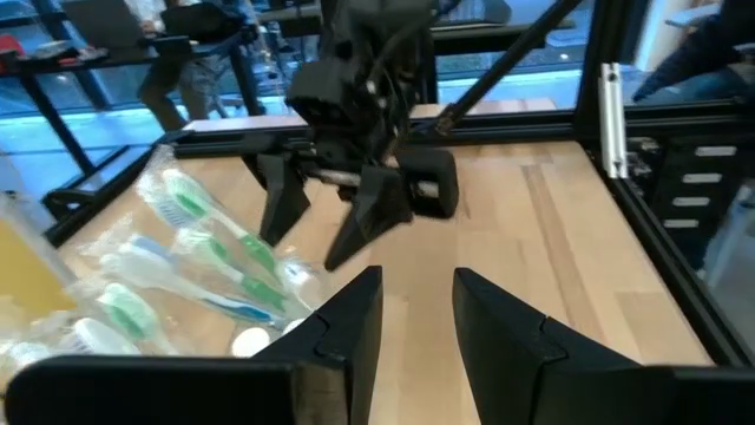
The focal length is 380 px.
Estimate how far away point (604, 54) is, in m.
0.498
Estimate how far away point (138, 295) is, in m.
0.184
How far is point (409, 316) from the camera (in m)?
0.355
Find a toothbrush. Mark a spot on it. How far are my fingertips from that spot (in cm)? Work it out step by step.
Where the fingertips would meet: pixel (416, 283), depth ≈ 11.0 cm
Toothbrush: pixel (192, 198), depth ≈ 20.1 cm
Ahead = object depth − fingertip depth = 20.1 − 11.0 = 9.1 cm
Right of the fingertips ≈ -10.9 cm
Down from the fingertips ≈ -2.8 cm
Straight-line distance = √(ahead² + right² + down²) = √(9.1² + (-10.9)² + (-2.8)²) = 14.5 cm
